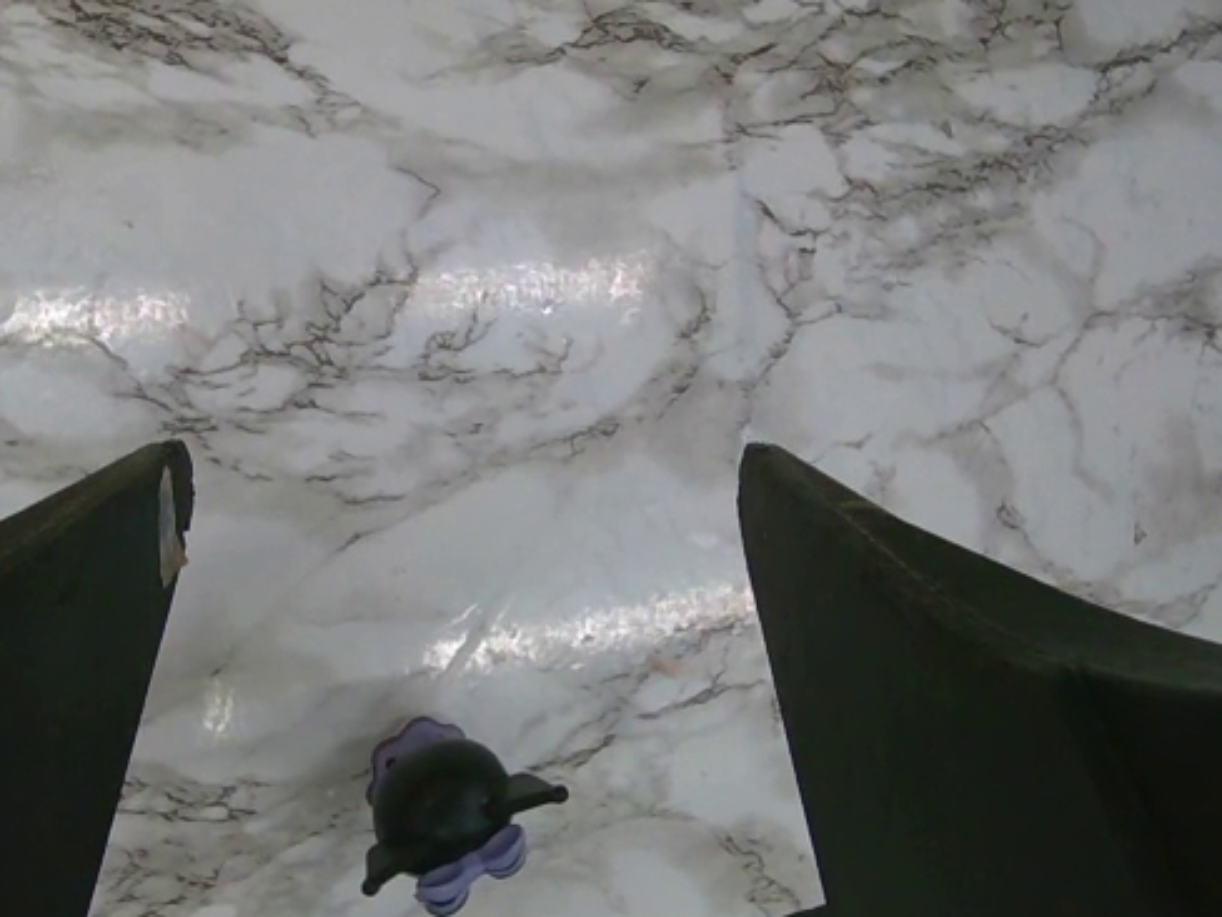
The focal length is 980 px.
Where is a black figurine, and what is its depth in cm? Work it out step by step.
Location: (441, 795)
Edge pixels: (369, 787), (517, 870)
Apparent span = √((517 − 369)² + (870 − 787)²) = 170 px
True span ≈ 4.5 cm
Distance from the camera = focal length × true span ÷ apparent span = 980 × 4.5 ÷ 170 = 25.9 cm
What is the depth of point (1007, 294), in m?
0.38
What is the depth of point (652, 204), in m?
0.34
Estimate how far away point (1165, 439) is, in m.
0.41
